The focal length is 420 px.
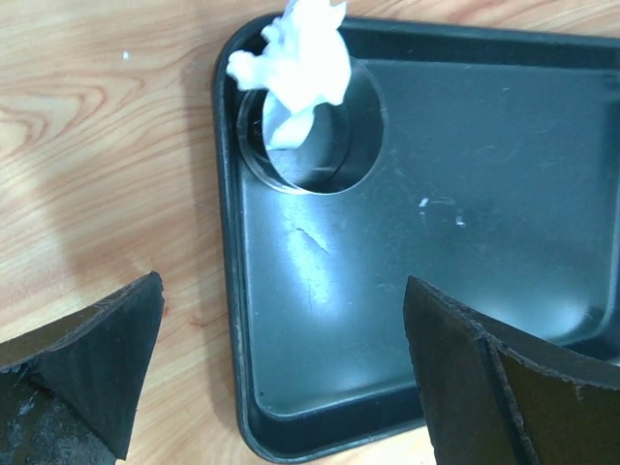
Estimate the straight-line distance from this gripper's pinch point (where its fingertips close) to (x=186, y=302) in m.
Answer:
0.095

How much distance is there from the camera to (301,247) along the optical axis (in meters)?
0.245

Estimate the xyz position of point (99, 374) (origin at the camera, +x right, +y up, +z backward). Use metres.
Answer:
(-0.050, -0.034, -0.095)

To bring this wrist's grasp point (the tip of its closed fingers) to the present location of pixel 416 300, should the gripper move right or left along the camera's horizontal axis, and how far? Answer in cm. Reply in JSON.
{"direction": "right", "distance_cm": 4.4}

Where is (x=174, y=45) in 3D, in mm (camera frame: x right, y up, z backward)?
(-67, 92, -202)

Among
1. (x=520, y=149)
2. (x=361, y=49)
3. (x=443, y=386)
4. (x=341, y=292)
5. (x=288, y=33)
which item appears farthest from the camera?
(x=520, y=149)

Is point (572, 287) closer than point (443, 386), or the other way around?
point (443, 386)

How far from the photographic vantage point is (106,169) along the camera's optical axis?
0.648 feet

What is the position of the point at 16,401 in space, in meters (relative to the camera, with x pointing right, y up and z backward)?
(-0.048, -0.028, -0.065)

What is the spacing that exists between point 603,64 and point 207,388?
34.8 centimetres

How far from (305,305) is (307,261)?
0.027 m

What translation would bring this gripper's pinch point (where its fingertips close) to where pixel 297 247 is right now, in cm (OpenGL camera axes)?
(0.3, 1.0, -9.5)

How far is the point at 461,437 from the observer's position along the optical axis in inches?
3.98

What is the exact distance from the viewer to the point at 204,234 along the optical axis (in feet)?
0.727

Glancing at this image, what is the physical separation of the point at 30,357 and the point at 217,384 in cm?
17.5

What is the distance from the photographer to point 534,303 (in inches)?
12.90

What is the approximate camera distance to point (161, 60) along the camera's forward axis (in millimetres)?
201

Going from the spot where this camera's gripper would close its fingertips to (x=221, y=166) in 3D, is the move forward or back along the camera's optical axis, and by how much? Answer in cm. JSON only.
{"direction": "forward", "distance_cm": 4.9}

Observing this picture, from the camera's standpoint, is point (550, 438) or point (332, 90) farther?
point (332, 90)

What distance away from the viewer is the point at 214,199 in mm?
221

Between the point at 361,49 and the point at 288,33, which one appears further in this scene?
the point at 361,49

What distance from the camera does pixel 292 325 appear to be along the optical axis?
0.250m

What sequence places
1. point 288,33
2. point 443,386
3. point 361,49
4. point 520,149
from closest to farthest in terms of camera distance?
point 443,386, point 288,33, point 361,49, point 520,149

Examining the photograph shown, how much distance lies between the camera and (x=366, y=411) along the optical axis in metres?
0.270

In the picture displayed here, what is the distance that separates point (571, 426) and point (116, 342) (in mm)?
98

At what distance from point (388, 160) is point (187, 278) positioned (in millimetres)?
138

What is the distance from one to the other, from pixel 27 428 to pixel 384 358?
0.783 ft
